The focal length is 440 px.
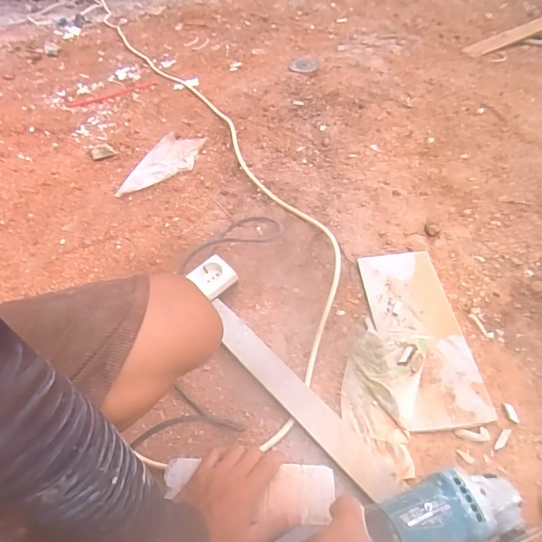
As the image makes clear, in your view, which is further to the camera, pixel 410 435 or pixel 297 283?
pixel 297 283

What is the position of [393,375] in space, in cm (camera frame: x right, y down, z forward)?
(17.8, 15.2, 63.1)

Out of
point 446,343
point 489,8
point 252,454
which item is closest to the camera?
point 252,454

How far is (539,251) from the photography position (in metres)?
0.776

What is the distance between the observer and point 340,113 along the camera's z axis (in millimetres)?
1058

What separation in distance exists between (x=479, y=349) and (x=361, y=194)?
371 mm

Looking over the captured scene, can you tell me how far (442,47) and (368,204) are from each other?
71.0cm

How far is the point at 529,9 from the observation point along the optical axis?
143.8 cm

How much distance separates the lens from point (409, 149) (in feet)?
3.183

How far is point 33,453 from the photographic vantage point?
276mm

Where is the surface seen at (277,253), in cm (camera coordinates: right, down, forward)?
(1.3, -3.2, 79.8)

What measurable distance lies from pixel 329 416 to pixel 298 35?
3.991ft

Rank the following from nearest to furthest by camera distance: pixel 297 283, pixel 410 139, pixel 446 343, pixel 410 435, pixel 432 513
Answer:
1. pixel 432 513
2. pixel 410 435
3. pixel 446 343
4. pixel 297 283
5. pixel 410 139

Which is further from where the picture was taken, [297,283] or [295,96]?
[295,96]

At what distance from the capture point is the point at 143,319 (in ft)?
1.262

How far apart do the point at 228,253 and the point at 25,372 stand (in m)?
0.542

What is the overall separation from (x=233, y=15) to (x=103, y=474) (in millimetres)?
1540

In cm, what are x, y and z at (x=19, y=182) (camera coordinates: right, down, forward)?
(-59.2, -20.8, 102.7)

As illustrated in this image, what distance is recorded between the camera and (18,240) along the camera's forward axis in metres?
0.884

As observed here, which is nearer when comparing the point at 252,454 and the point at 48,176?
the point at 252,454

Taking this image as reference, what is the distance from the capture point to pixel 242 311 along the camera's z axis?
2.393 feet

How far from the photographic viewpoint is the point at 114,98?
1258 mm

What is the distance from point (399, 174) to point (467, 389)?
0.467 metres
